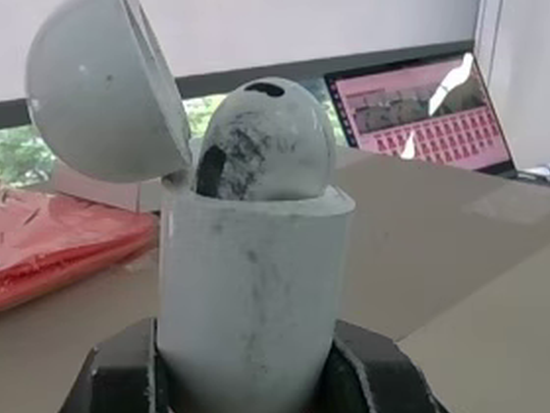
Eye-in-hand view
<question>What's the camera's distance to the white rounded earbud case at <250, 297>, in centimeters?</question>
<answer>About 8.0 centimeters</answer>
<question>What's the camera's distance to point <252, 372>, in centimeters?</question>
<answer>About 8.2 centimeters</answer>
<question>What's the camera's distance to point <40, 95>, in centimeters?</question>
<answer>About 8.3 centimeters</answer>
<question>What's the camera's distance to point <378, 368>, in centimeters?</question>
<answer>About 8.2 centimeters</answer>
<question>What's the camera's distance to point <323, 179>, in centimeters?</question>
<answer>About 8.6 centimeters</answer>
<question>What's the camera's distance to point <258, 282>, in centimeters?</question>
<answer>About 8.0 centimeters</answer>
